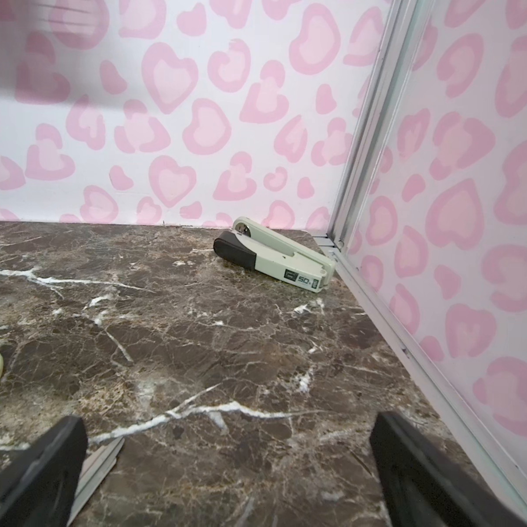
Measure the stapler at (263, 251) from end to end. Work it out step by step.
Actual span ≈ 14.6 cm
Edges: (222, 232), (328, 282)
Span in pixels = √((328 - 222)² + (282 - 232)²) = 117 px
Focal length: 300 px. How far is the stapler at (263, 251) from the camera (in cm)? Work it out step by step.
Distance from the camera = focal length × actual span / span in pixels = 300 × 14.6 / 117 = 37.4 cm
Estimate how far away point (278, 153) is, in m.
0.47
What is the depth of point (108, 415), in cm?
21.5
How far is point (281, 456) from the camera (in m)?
0.20
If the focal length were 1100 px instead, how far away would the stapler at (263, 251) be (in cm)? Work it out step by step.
Distance from the camera = focal length × actual span / span in pixels = 1100 × 14.6 / 117 = 137.3 cm
